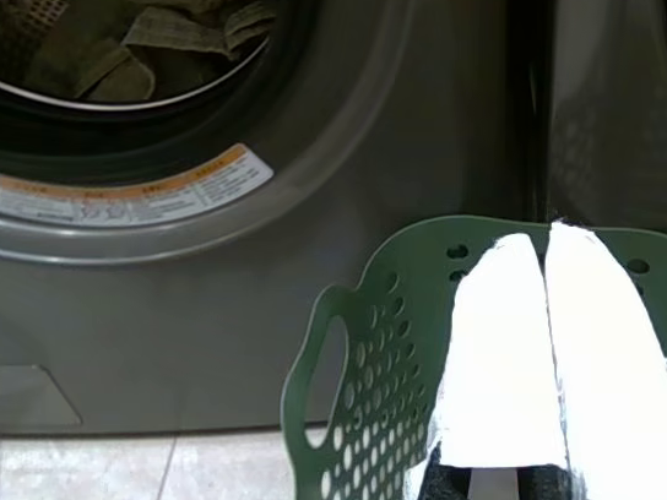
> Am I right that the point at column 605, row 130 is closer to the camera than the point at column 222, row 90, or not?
Yes
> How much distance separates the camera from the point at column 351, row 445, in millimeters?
Looks like 619 mm.
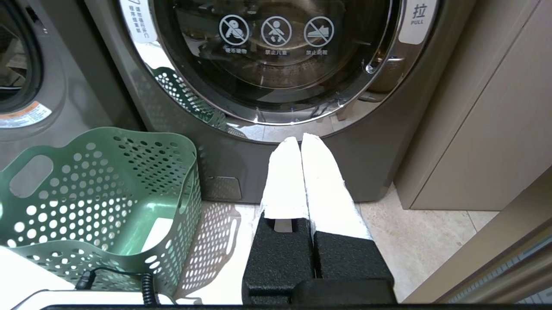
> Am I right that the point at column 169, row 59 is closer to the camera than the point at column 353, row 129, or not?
Yes
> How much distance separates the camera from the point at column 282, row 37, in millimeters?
Looks like 490 mm.
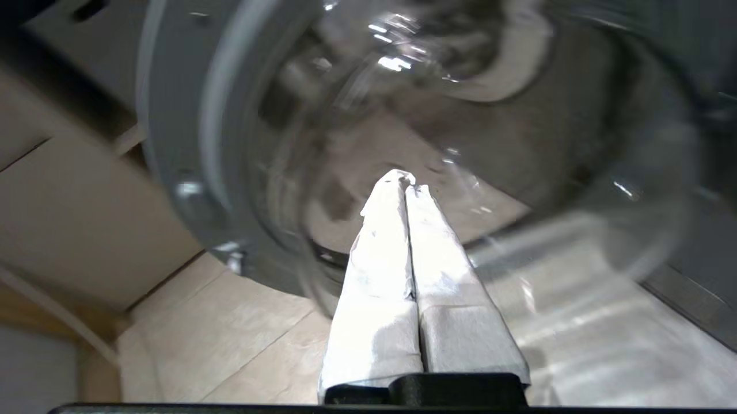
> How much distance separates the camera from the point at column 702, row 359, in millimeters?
Looks like 620 mm.
